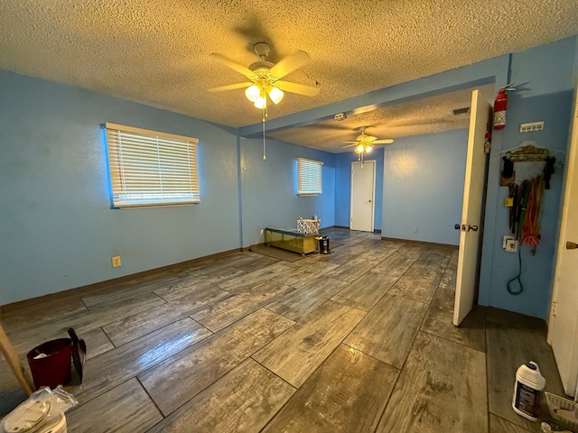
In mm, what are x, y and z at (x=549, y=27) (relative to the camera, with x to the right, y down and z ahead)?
(1884, -1368, 1646)

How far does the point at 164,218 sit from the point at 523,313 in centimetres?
426

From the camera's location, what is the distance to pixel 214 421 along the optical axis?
3.87ft

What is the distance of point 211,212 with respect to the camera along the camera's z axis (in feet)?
12.9

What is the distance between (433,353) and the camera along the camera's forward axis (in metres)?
1.67

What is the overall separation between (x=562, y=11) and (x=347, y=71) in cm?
144

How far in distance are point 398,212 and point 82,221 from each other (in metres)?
5.50

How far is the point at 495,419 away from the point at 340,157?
6500 millimetres

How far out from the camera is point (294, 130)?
14.0 feet

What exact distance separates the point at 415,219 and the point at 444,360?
12.6 ft

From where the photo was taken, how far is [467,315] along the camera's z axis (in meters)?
2.15

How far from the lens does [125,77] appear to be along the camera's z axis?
232 centimetres

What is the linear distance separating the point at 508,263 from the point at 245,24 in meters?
3.01

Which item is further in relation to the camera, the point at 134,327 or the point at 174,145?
the point at 174,145

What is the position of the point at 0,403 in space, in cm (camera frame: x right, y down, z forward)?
(-164, 107, 130)

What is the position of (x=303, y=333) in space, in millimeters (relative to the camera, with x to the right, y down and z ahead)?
(125, 980, 1907)

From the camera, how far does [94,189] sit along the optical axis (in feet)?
8.91

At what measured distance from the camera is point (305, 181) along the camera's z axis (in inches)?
235

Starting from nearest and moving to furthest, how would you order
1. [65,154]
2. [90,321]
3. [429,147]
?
[90,321] < [65,154] < [429,147]

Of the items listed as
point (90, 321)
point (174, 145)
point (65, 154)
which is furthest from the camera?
point (174, 145)

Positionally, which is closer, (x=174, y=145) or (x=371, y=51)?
(x=371, y=51)

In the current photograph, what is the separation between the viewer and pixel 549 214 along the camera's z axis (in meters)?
1.91

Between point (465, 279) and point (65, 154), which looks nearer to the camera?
point (465, 279)
